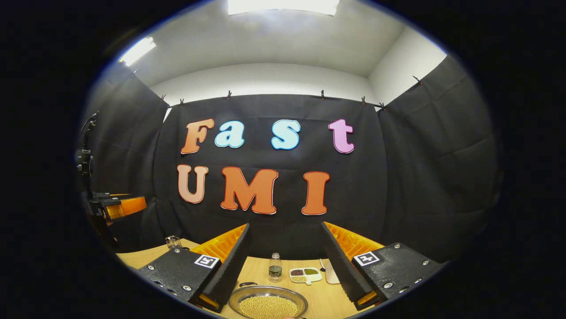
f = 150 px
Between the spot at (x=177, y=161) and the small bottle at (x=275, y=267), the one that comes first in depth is the small bottle at (x=275, y=267).
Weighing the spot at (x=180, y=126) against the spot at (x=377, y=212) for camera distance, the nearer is the spot at (x=377, y=212).
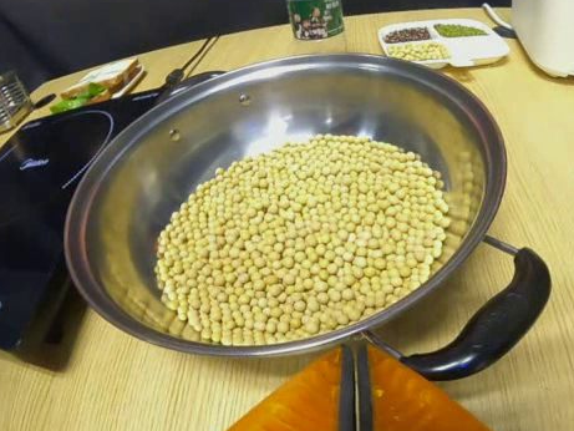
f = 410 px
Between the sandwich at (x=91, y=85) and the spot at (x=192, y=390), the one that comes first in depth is the spot at (x=192, y=390).
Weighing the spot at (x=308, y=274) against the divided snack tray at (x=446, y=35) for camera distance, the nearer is the spot at (x=308, y=274).
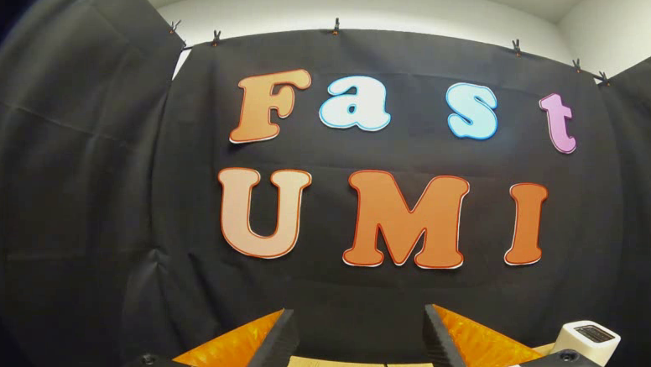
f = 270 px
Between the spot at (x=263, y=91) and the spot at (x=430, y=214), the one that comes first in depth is the spot at (x=430, y=214).
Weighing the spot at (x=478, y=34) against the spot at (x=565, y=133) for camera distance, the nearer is the spot at (x=565, y=133).
